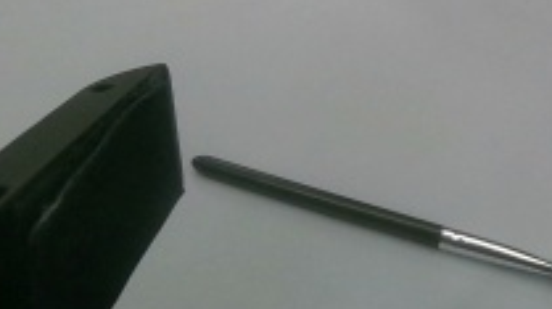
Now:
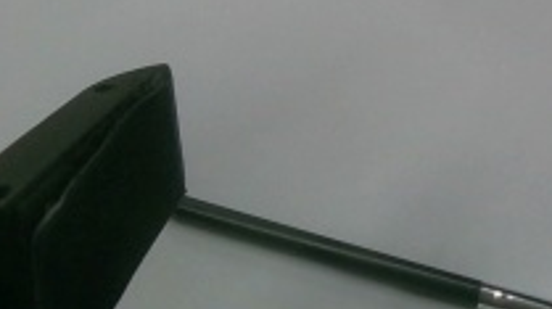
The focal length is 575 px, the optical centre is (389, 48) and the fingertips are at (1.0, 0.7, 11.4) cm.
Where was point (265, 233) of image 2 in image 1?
[272, 186]
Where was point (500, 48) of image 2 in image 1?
[487, 69]
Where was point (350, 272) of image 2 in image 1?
[337, 217]
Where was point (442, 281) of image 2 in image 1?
[410, 225]
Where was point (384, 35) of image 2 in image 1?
[388, 57]
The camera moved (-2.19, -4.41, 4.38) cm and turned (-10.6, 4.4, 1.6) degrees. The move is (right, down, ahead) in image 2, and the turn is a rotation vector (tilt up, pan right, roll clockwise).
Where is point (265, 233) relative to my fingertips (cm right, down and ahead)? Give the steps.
In image 1: (272, 186)
Lens distortion: small
Without the rotation = (272, 186) rotated by (10.6, -4.4, -1.6) degrees = (231, 82)
Disparity in y = 82 − 233 = -151 px
Pixels from centre = 82 − 48 = 34 px
Depth = (focal length × move down − pixels from centre × move ahead) ÷ disparity = (575 × (-4.41) − 34 × 4.38) ÷ (-151) = (-2535.75 − 148.92) ÷ (-151) = -2684.67 ÷ (-151) = 17.8 cm
Right of the camera = (x − centre x) × depth ÷ focal length = (265 − 389) × 17.8 ÷ 575 = -3.8 cm
Down from the camera = (y − centre y) × depth ÷ focal length = (233 − 48) × 17.8 ÷ 575 = 5.7 cm
Offset = (right, down, depth) − fingertips = (-3.8, 5.7, 17.8) − (1.0, 0.7, 11.4) = (-4.8, 5.0, 6.4) cm
Between the fingers? no
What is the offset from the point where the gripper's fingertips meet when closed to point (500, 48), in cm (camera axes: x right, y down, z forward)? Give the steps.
In image 1: (487, 69)
Lens distortion: small
Without the rotation = (487, 69) rotated by (10.6, -4.4, -1.6) degrees = (442, -40)
Disparity in y = -40 − 48 = -88 px
Pixels from centre = -40 − 48 = -88 px
Depth = (focal length × move down − pixels from centre × move ahead) ÷ disparity = (575 × (-4.41) − (-88) × 4.38) ÷ (-88) = (-2535.75 − (-385.44)) ÷ (-88) = -2150.31 ÷ (-88) = 24.4 cm
Right of the camera = (x − centre x) × depth ÷ focal length = (500 − 389) × 24.4 ÷ 575 = 4.7 cm
Down from the camera = (y − centre y) × depth ÷ focal length = (48 − 48) × 24.4 ÷ 575 = 0.0 cm
Offset = (right, down, depth) − fingertips = (4.7, 0.0, 24.4) − (1.0, 0.7, 11.4) = (3.7, -0.7, 13.0) cm
Between the fingers? no
